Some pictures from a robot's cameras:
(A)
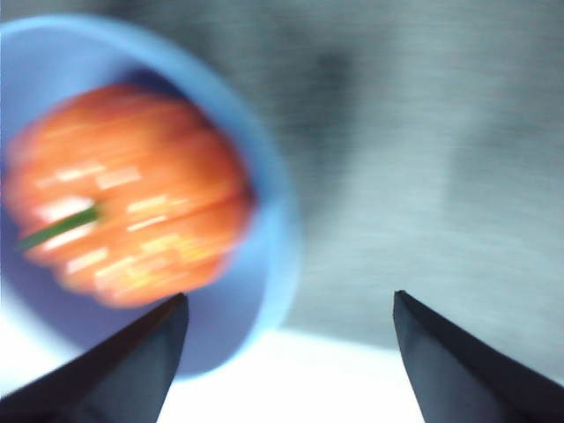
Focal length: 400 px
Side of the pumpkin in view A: left.
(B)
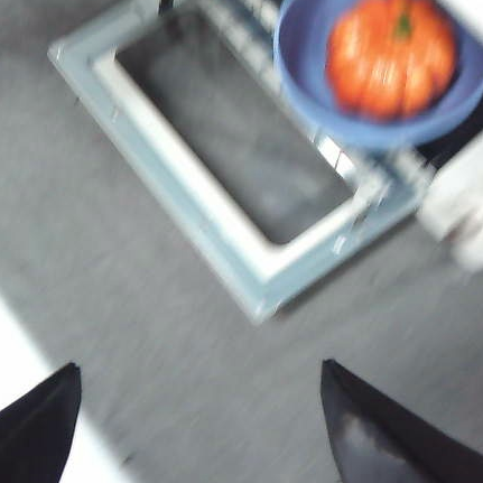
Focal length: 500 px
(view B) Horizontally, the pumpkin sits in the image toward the right.
